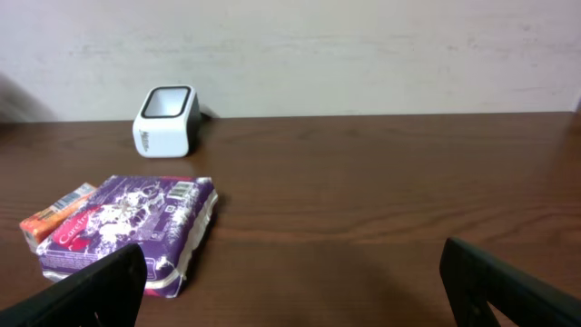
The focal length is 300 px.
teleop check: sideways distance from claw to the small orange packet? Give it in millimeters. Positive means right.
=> -243
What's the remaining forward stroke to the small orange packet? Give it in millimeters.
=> 159
